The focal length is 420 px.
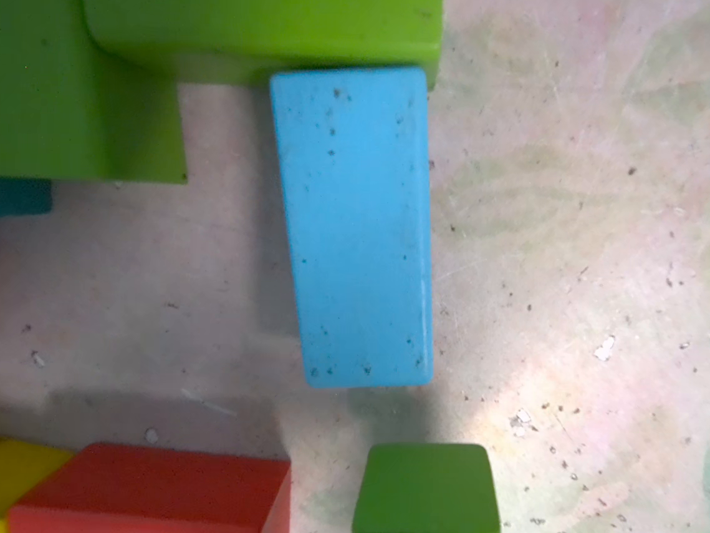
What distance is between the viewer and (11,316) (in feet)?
0.427

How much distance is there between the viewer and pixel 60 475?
121mm

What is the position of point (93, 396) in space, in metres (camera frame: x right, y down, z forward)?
(-0.073, 0.036, 0.132)

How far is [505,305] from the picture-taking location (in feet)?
0.356

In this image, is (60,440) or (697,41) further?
(60,440)

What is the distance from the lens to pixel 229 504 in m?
0.111

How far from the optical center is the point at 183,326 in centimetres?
12.3

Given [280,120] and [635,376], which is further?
[635,376]

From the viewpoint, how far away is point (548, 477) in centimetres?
11.5

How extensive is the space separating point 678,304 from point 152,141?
13.3 cm

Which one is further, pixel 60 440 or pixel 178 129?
pixel 60 440

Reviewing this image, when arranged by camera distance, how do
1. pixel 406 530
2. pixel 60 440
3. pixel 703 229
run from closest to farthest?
pixel 406 530 < pixel 703 229 < pixel 60 440

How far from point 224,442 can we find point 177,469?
0.043 ft

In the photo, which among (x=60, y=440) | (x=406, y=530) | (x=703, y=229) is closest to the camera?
(x=406, y=530)

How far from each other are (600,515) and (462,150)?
114 millimetres

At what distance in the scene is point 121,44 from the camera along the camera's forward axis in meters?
0.085

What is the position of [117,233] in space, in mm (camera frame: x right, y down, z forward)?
(-58, -6, 121)

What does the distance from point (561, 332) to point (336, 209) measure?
7.0 centimetres

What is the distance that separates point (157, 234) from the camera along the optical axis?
0.119 m

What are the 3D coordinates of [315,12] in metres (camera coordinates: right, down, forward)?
(-0.005, -0.039, 0.078)

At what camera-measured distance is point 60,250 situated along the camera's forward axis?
124 millimetres

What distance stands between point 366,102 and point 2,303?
113mm

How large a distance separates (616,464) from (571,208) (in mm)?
76
